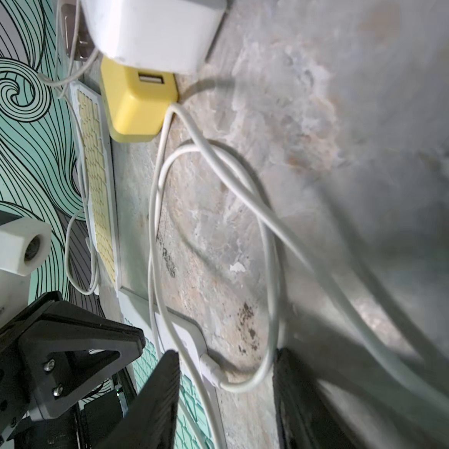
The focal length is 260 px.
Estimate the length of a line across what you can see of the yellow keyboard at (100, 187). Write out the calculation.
Real size ~ 22.7 cm
Opposite edges: (89, 97), (112, 281)
Size in pixels = sqrt((112 - 89)**2 + (281 - 97)**2) = 185 px
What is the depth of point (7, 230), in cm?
17.7
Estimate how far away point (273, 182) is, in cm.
8.6
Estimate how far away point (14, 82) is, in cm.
53.2
